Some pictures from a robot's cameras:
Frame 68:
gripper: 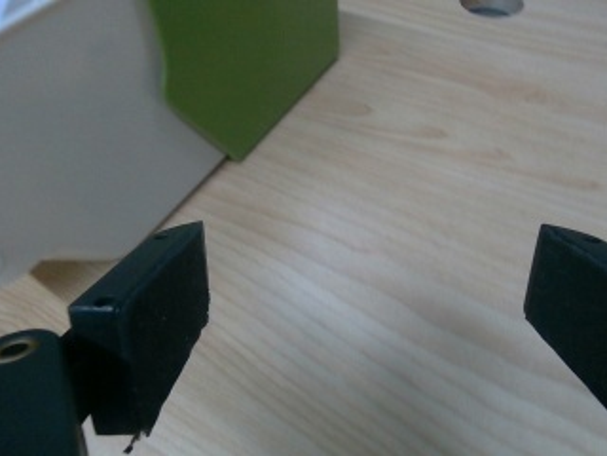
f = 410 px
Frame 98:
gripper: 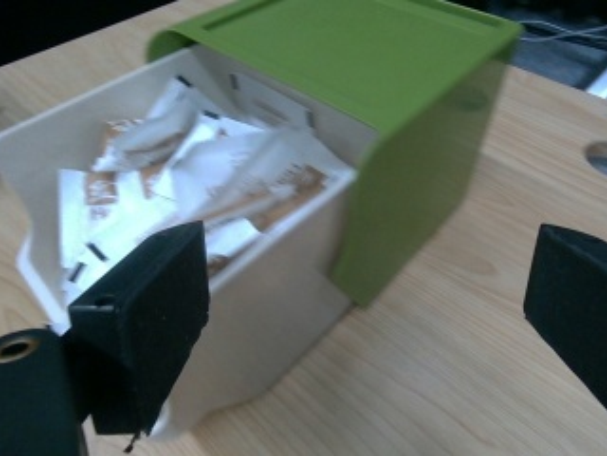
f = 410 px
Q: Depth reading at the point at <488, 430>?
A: Roughly 19.8 centimeters
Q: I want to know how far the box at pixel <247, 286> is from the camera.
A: Roughly 14.4 centimeters
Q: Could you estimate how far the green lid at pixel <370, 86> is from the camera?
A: Roughly 17.4 centimeters
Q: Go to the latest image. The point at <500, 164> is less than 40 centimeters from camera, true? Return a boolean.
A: True
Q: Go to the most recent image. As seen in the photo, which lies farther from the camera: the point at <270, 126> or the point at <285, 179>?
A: The point at <270, 126>
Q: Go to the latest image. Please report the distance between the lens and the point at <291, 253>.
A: Roughly 15.3 centimeters
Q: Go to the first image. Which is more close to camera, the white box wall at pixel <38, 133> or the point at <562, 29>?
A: The white box wall at pixel <38, 133>
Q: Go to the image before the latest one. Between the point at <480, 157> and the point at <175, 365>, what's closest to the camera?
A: The point at <175, 365>
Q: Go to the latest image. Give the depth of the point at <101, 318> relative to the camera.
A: Roughly 6.3 centimeters
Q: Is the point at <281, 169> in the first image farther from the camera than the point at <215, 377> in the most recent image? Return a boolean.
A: True
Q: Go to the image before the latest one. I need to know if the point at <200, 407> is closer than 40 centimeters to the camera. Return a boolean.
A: True
